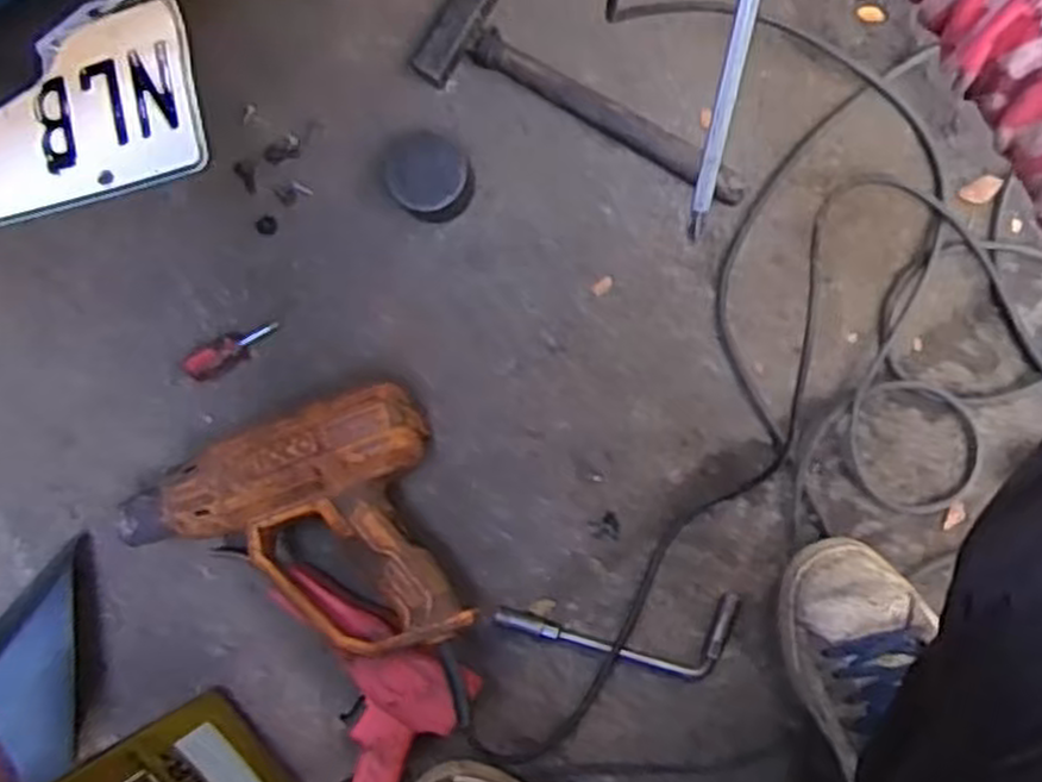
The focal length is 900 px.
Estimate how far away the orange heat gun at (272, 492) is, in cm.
65.5
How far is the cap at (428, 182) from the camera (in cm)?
66.9
